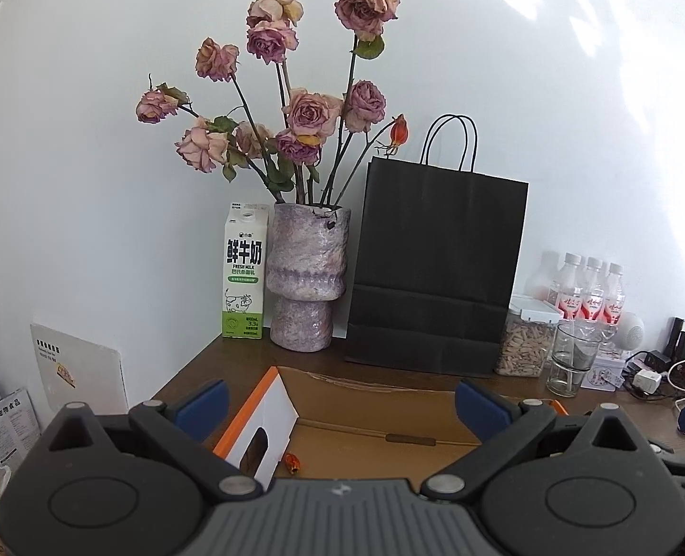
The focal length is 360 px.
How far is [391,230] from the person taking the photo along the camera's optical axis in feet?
1.759

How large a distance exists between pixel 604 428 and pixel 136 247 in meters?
0.832

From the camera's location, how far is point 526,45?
20.83 inches

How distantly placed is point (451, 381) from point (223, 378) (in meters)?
0.350

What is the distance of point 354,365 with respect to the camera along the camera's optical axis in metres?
0.565

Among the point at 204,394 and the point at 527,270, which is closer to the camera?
the point at 204,394

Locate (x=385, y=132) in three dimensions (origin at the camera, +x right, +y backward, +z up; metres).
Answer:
(0.076, -0.596, 0.261)

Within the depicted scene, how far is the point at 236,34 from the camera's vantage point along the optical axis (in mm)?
584

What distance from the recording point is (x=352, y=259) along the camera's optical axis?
609mm

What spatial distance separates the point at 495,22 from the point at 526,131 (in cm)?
24.2

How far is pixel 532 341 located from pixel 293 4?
0.644 m

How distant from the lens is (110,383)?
789mm

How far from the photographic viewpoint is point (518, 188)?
1.595 ft

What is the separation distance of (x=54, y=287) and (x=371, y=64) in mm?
974

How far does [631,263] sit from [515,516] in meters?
0.815

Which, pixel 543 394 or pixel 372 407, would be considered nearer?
pixel 372 407

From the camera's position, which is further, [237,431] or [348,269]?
[348,269]

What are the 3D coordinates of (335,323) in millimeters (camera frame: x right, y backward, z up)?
(-13, -647, -83)

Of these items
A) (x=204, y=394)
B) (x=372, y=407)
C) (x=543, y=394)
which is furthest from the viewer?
(x=543, y=394)

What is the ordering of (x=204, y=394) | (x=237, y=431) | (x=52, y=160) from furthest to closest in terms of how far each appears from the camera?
1. (x=52, y=160)
2. (x=237, y=431)
3. (x=204, y=394)

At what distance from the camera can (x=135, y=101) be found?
63.2 cm

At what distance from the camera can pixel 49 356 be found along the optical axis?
0.806 m

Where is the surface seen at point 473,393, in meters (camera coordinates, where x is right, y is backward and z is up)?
(0.048, -0.119, -0.042)
